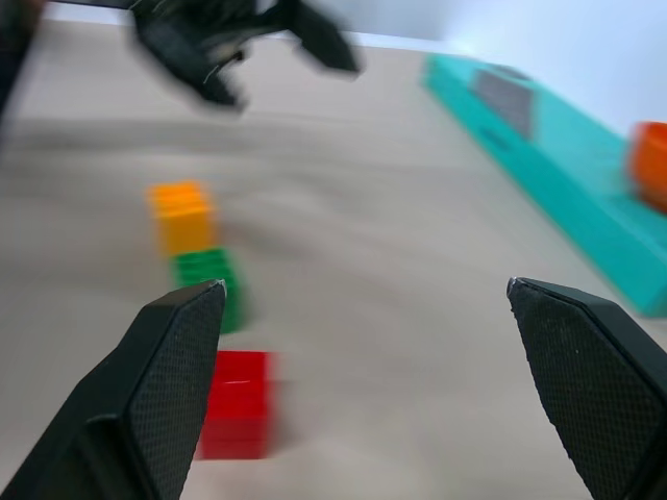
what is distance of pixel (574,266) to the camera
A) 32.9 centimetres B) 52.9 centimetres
A
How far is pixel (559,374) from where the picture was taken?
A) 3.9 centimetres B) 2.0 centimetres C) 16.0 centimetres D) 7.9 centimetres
D
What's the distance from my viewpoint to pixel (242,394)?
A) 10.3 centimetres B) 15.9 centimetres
B
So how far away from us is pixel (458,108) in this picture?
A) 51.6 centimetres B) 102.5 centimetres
A
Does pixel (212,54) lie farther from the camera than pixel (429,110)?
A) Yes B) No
B
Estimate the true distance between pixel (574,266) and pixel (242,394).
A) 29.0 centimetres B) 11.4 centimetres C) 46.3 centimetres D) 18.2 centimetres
A
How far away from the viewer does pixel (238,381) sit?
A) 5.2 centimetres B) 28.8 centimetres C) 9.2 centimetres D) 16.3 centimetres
D
